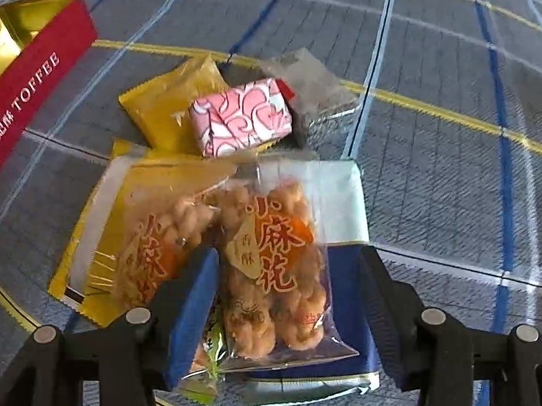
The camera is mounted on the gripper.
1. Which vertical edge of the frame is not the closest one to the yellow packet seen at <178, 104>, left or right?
right
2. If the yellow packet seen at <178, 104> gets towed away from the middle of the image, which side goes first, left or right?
left
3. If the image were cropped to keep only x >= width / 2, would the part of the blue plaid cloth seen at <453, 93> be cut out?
no
